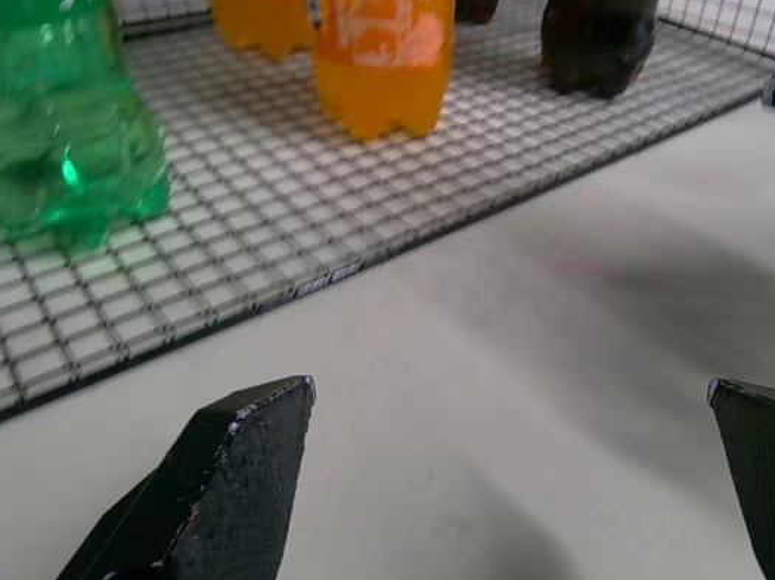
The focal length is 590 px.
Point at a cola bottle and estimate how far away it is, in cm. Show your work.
Pixel: (597, 36)
Opposite edges: (543, 47), (651, 47)
Size in the image = 651 - 543 = 108 px
Physical size ~ 5.4 cm
Depth = focal length * physical size / size in the image = 590 * 5.4 / 108 = 29.5 cm
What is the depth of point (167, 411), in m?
0.144
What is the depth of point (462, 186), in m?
0.235
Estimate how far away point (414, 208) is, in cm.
22.1
